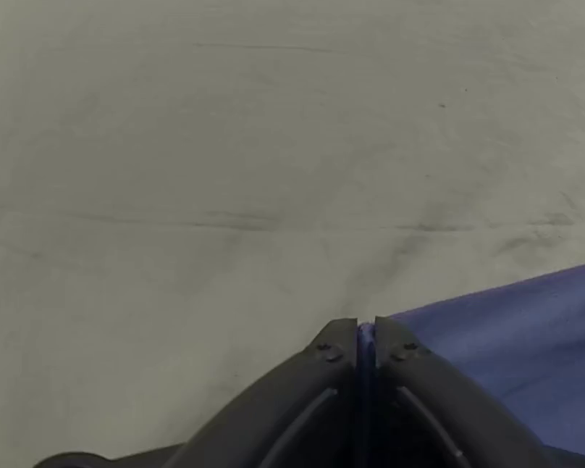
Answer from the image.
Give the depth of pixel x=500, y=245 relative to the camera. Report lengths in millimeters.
Pixel x=500, y=245 sits about 197 millimeters away.
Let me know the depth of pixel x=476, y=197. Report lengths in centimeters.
21.6 centimeters.
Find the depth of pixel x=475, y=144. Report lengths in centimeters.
Looks like 23.8 centimeters.
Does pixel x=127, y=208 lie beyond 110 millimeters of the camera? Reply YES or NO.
YES.
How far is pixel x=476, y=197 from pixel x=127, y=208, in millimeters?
They're about 209 millimeters apart.
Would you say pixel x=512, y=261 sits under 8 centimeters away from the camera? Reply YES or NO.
NO.
